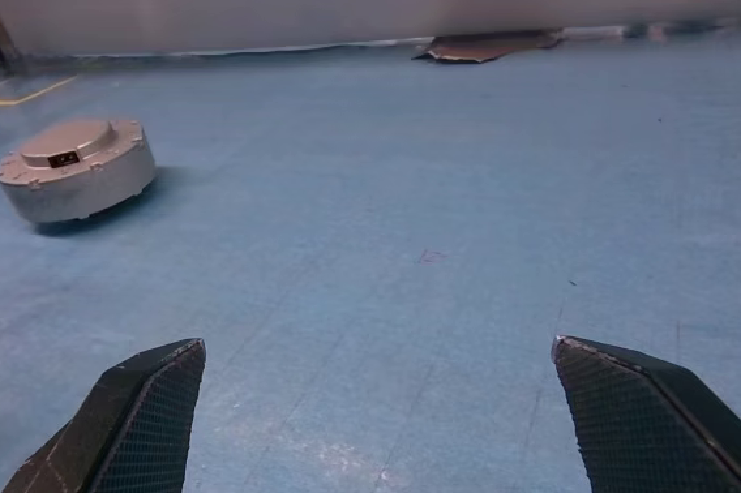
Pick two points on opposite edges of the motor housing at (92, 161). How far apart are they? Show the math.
Physical size ≈ 9.7 cm
Edges: (8, 198), (146, 139)
Size in pixels = √((146 − 8)² + (198 − 139)²) = 150 px
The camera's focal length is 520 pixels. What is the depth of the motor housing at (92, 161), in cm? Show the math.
Distance from the camera = focal length × physical size / size in pixels = 520 × 9.7 / 150 = 33.6 cm
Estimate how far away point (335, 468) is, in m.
0.176
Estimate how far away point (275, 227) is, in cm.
31.3
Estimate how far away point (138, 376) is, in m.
0.078
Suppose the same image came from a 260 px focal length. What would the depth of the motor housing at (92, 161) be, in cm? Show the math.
Distance from the camera = focal length × physical size / size in pixels = 260 × 9.7 / 150 = 16.8 cm
